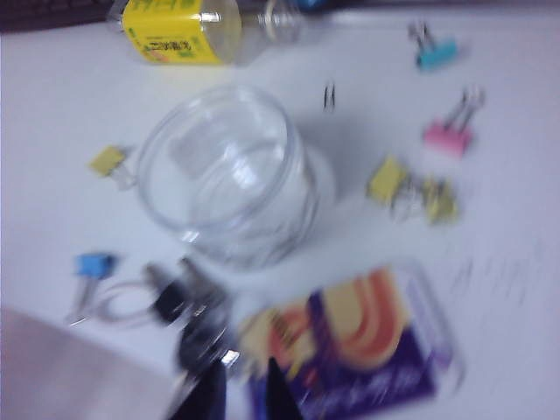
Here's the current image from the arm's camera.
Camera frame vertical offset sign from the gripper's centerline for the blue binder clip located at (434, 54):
Up.
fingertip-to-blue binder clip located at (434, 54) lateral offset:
Right by 110 millimeters.
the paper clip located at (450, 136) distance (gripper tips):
212 millimeters.
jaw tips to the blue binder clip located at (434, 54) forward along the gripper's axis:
239 millimeters.
